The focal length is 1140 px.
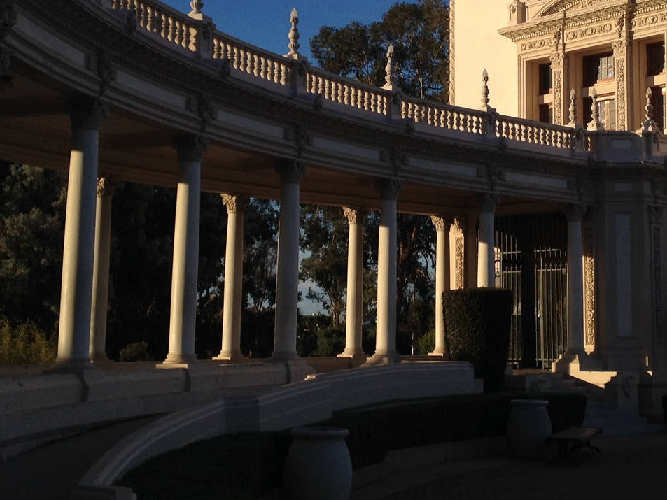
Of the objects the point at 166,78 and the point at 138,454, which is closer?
the point at 138,454

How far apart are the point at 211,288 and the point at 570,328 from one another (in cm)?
2264

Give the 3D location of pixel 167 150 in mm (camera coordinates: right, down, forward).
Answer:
(-3757, -2286, 26531)

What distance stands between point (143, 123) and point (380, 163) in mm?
7224

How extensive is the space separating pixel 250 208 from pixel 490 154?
85.0 ft

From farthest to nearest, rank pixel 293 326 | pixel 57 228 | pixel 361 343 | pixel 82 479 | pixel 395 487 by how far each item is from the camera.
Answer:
pixel 57 228, pixel 361 343, pixel 293 326, pixel 395 487, pixel 82 479

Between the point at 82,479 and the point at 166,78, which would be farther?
the point at 166,78

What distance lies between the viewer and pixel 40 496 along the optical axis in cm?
1196

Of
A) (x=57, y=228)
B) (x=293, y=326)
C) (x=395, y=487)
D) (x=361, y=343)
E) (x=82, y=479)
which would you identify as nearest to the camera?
(x=82, y=479)

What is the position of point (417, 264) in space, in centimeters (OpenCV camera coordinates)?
(410, 72, 5585)

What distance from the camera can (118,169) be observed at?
2827 cm

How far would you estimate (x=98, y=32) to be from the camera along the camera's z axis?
1940 cm

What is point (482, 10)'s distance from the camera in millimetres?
41145

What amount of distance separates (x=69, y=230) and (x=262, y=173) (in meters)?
9.93

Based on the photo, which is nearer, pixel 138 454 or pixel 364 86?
pixel 138 454

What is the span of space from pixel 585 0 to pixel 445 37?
1648cm

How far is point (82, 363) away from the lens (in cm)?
1943

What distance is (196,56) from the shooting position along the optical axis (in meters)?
22.4

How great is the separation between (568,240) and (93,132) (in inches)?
683

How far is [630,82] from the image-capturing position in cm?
3642

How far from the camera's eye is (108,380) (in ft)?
62.4

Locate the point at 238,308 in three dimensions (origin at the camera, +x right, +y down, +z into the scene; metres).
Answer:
(-2.30, 1.40, 28.60)

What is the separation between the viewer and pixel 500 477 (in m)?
21.0
